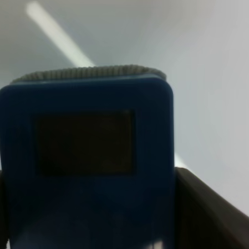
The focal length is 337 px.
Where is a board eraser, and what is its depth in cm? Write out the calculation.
Position in the image: (85, 149)
Edge pixels: (1, 160), (173, 156)
Size in pixels = √((173 - 1)² + (160 - 156)²) = 172 px
True size ≈ 5.2 cm
Depth = focal length × true size / size in pixels = 337 × 5.2 / 172 = 10.2 cm
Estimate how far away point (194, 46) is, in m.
0.201
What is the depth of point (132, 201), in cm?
10.3
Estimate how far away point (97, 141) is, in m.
0.100
